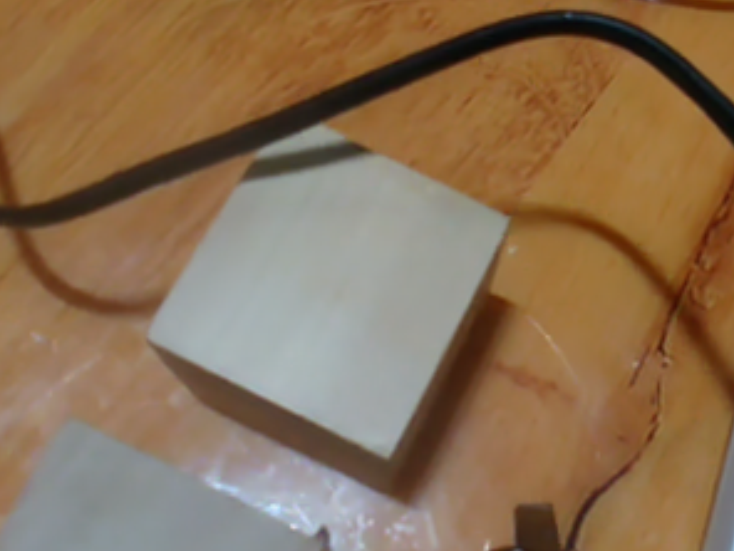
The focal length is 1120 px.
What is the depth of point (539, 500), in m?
0.240
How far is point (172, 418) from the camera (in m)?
0.239
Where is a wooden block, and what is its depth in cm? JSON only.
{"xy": [316, 313], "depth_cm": 19.8}
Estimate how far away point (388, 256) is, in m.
0.203
